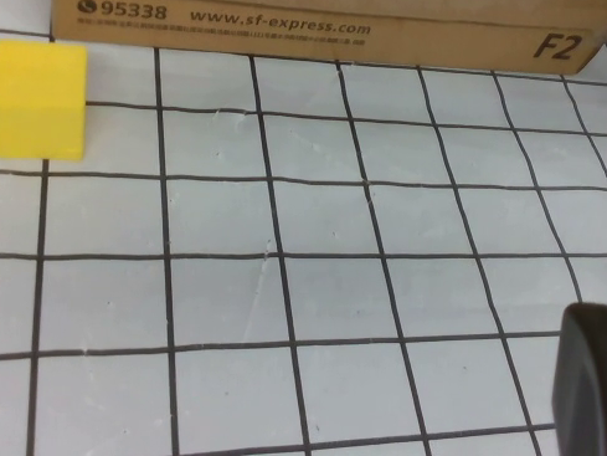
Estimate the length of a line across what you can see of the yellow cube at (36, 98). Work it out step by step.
Physical size: about 4.8 cm
Endpoints: (34, 157), (38, 43)
Size in the image = sqrt((38 - 34)^2 + (157 - 43)^2) = 114 px
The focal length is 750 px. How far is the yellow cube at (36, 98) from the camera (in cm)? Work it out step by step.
Depth = focal length * physical size / size in the image = 750 * 4.8 / 114 = 31.6 cm
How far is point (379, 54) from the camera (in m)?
0.415
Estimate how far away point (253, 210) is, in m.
0.342
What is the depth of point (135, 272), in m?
0.307
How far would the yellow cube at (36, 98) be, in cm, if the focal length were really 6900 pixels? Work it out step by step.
Depth = focal length * physical size / size in the image = 6900 * 4.8 / 114 = 290.5 cm
